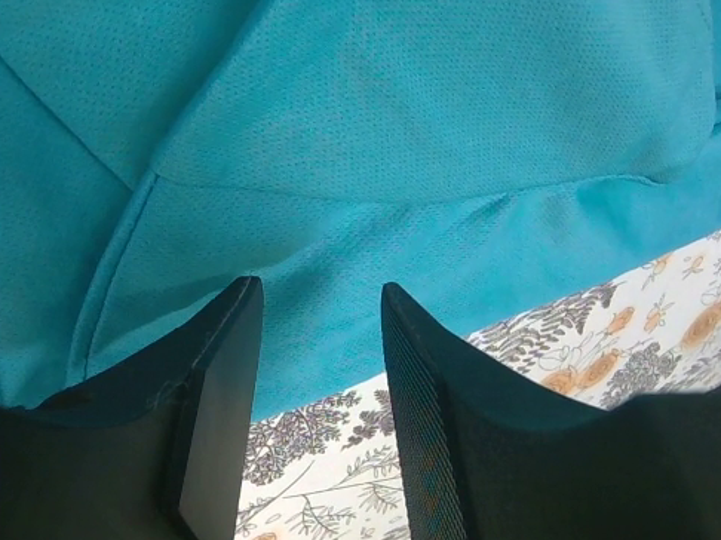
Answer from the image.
How far ahead of the fingertips is the cloth at (153, 82), measured along the gripper's pointing direction? In inches, please.
0.7 inches

Sideways move to line up with the cloth at (153, 82), please. In inches, please.
left by 1.3 inches

